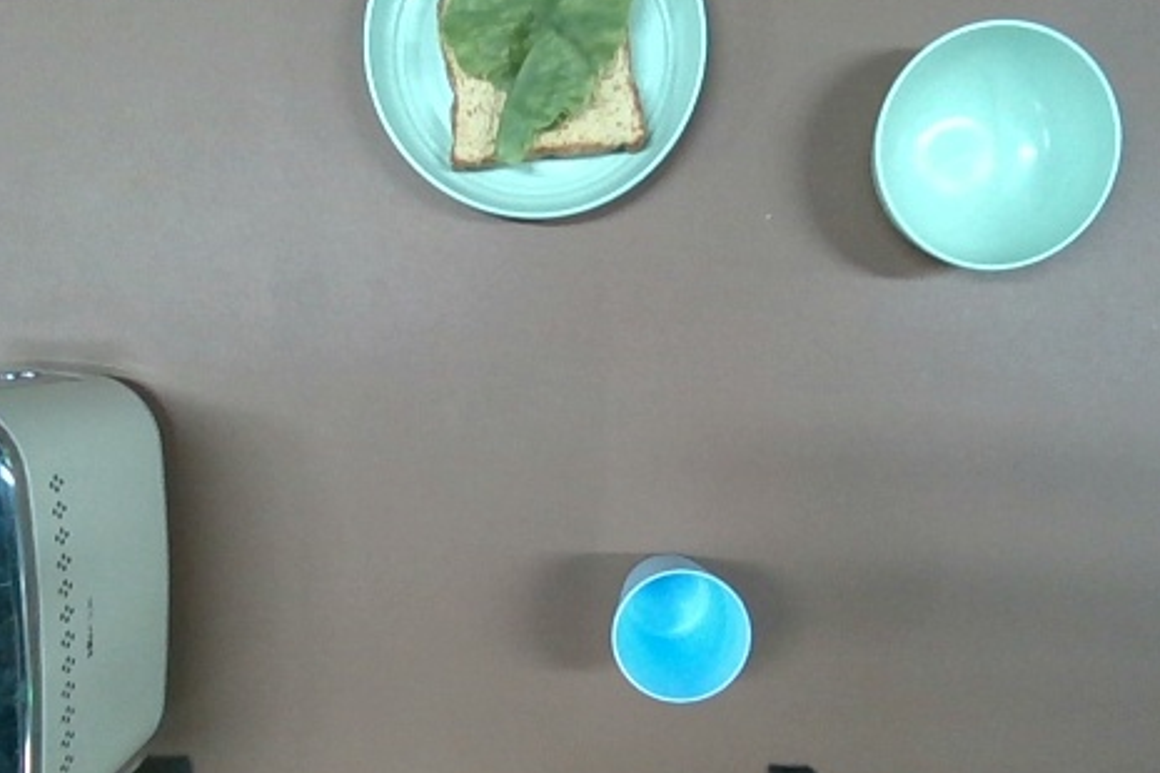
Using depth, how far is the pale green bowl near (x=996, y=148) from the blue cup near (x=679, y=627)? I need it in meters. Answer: 0.347 meters
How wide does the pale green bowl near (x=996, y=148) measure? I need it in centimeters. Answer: 13.3 centimeters
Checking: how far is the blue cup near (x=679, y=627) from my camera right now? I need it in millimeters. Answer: 612 millimeters
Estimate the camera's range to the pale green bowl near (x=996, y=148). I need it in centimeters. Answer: 57.3 centimeters
